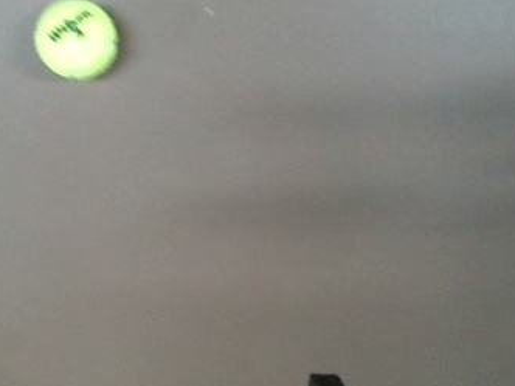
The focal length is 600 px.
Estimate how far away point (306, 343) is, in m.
0.63
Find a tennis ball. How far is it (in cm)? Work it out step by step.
Location: (76, 37)
Edge pixels: (34, 39), (117, 39)
Size in pixels = 117 - 34 = 83 px
True size ≈ 7.0 cm
Distance from the camera = focal length * true size / size in pixels = 600 * 7.0 / 83 = 50.6 cm
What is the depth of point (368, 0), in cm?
56.1
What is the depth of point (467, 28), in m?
0.57
